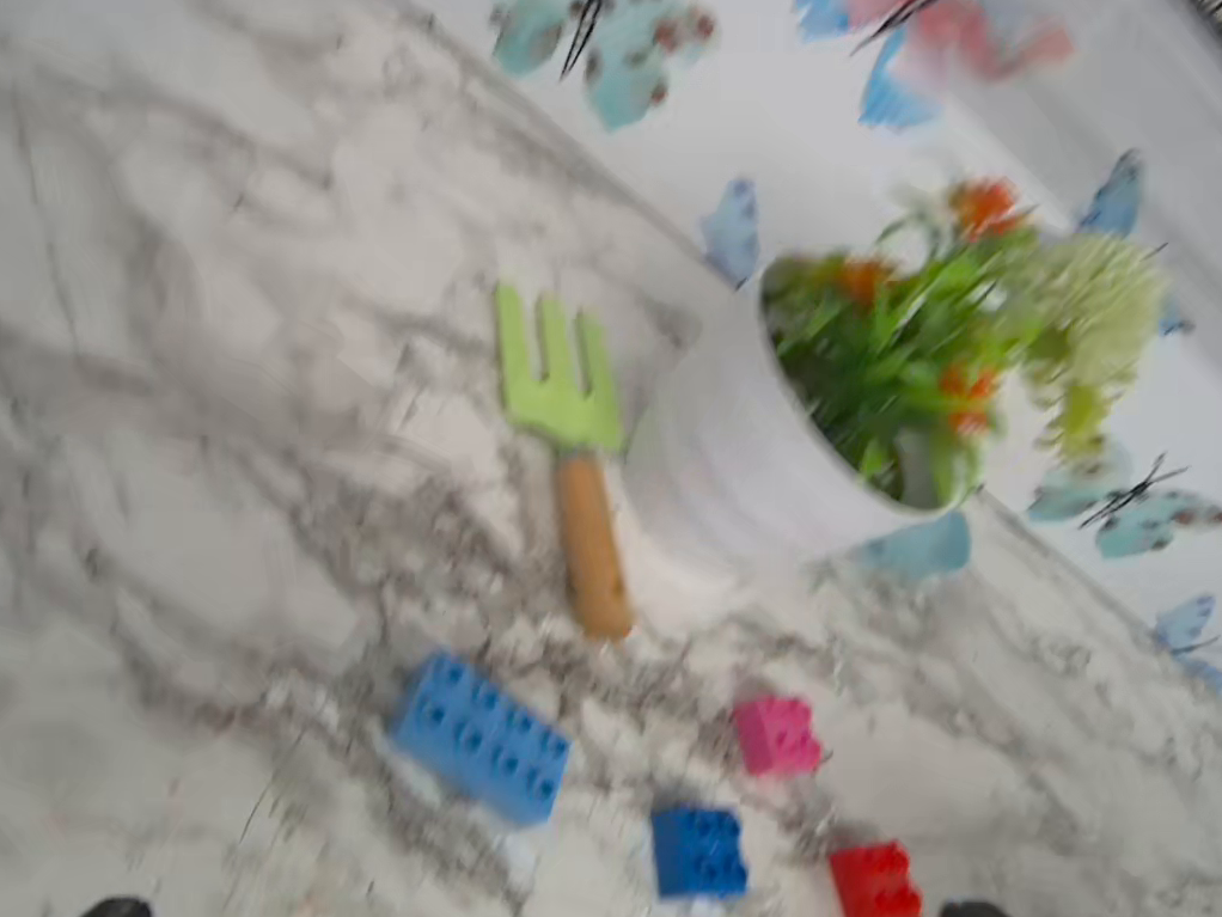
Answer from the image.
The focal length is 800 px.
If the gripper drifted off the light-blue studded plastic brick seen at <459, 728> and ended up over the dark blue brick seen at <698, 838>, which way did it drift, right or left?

right

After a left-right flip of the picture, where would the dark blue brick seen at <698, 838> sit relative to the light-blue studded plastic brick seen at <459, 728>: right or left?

left

